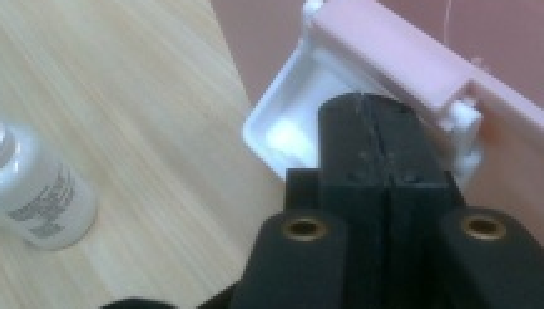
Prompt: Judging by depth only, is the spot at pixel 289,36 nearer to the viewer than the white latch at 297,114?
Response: no

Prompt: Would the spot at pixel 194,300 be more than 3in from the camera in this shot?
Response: yes

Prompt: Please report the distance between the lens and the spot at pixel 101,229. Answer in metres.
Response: 0.24

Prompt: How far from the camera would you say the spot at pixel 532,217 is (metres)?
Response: 0.09

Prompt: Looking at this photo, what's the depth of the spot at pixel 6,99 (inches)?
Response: 11

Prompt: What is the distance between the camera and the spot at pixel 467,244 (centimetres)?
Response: 7

